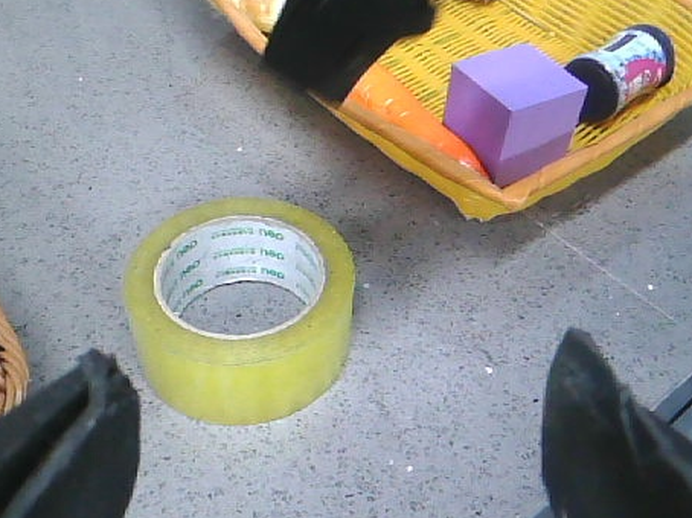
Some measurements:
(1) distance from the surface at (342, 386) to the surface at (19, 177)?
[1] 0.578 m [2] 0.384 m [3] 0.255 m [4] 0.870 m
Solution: 3
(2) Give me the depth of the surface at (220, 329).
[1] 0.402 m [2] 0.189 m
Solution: 1
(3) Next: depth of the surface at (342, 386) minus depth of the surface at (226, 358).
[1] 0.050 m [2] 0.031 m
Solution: 1
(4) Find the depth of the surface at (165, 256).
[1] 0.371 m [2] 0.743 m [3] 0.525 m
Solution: 1
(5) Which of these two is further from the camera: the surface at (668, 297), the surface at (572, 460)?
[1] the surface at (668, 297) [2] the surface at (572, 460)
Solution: 1
